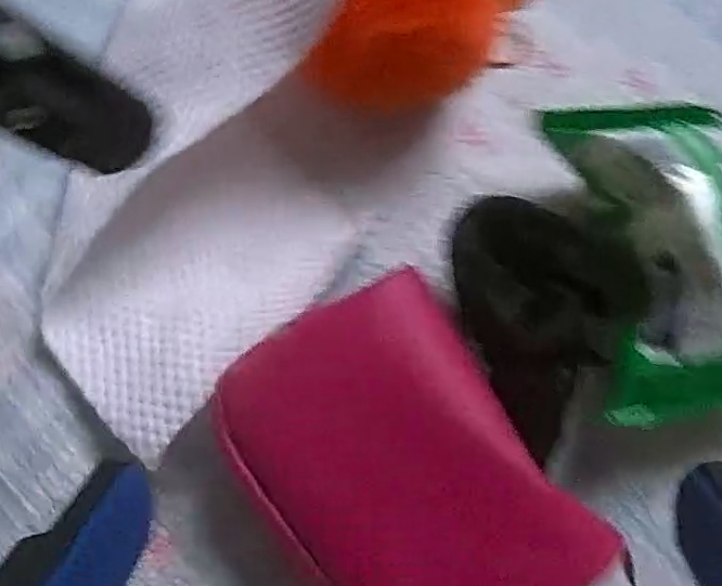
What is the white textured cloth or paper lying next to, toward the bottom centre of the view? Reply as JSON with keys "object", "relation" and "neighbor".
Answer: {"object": "white textured sheet", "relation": "next to", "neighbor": "pink pouch"}
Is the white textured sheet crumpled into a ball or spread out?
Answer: It's spread out, not crumpled into a ball.
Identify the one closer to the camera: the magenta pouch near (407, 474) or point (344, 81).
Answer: the magenta pouch near (407, 474)
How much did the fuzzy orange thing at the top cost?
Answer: Can't tell its price from a photo.
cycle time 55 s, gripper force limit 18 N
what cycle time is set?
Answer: 55 s
